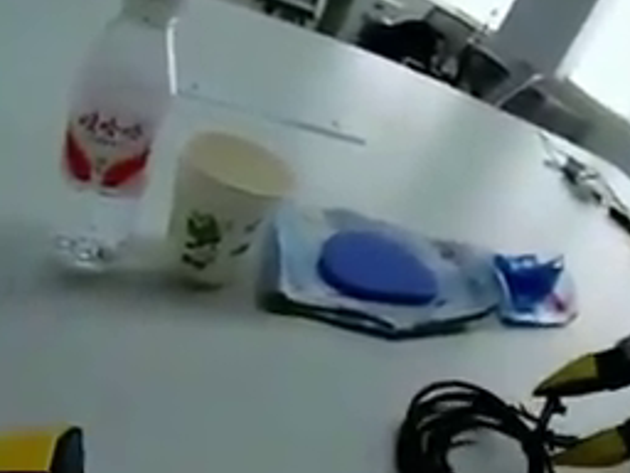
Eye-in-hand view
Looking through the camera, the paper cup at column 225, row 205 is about 29.1 centimeters away.
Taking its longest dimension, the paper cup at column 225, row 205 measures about 9.1 centimeters.
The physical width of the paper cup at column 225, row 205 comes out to 5.9 centimeters.
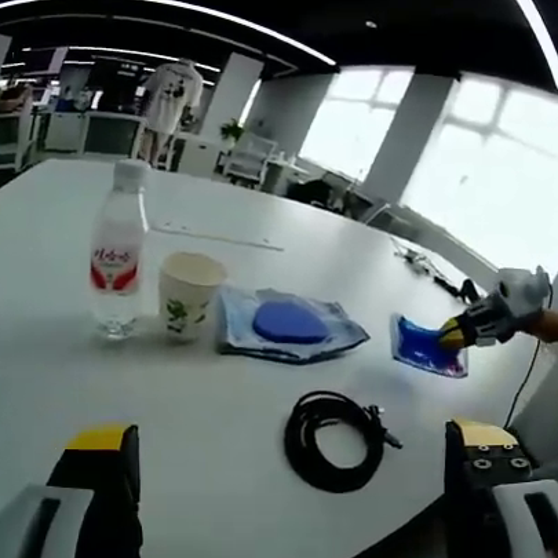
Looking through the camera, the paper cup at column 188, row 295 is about 26.9 centimeters away.
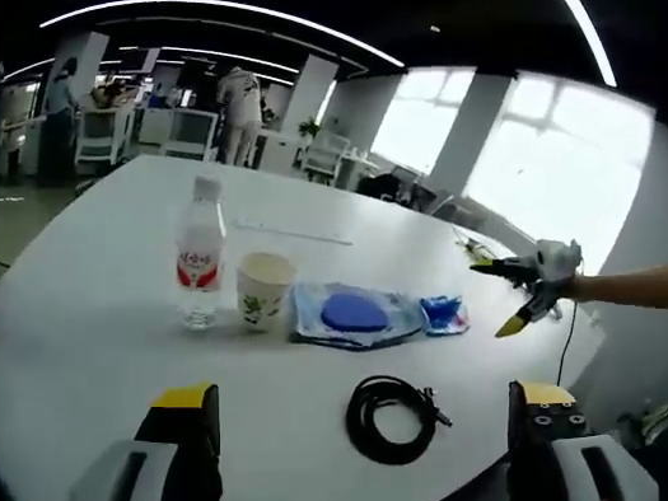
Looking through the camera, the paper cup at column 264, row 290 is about 28.3 centimeters away.
